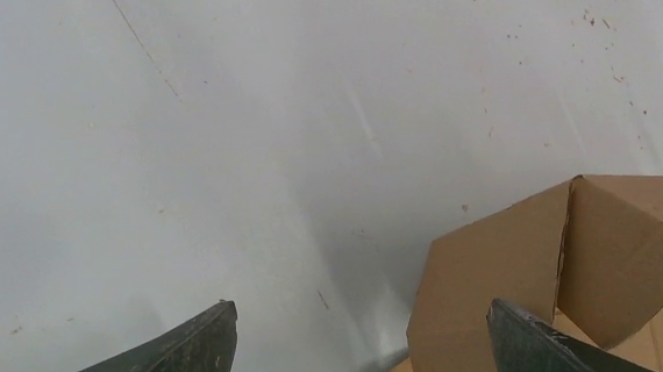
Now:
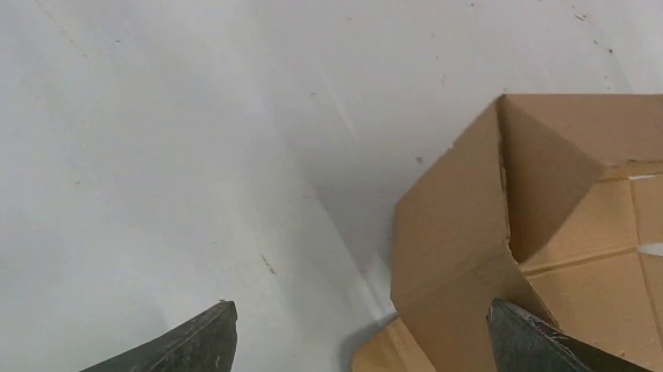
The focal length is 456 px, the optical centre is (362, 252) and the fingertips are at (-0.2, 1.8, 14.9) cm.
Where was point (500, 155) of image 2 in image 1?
[563, 236]
